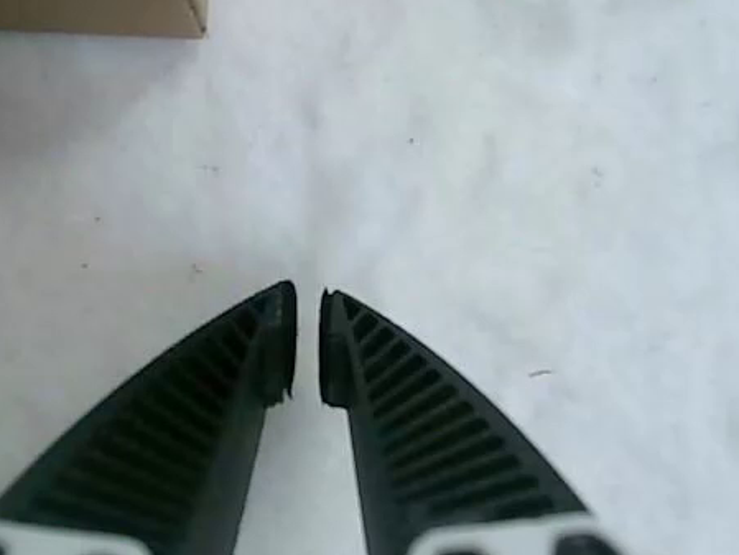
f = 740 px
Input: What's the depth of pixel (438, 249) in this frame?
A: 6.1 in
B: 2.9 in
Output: A
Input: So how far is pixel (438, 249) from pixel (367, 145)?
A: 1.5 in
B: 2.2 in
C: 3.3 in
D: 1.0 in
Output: D
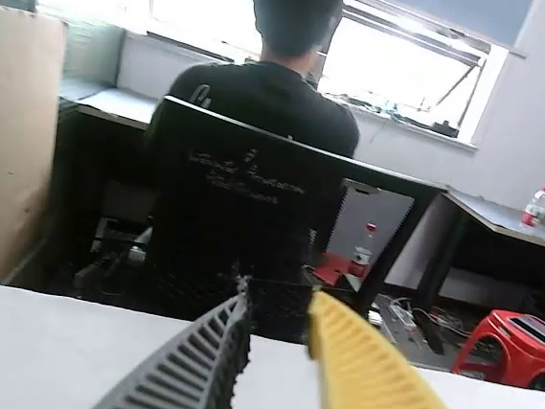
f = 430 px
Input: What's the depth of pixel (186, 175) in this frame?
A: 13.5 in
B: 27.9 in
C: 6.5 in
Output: B
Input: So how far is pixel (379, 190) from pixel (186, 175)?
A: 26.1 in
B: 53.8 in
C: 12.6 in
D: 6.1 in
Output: C
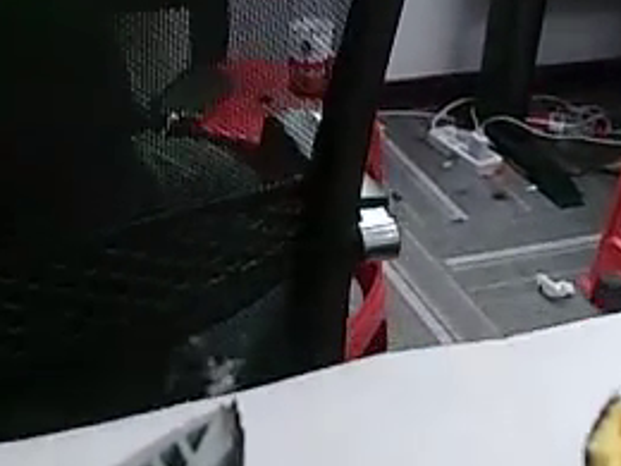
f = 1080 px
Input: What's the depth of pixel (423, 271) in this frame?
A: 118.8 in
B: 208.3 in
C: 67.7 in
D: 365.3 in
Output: C
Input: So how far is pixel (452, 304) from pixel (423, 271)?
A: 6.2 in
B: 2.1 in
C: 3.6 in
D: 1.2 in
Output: C
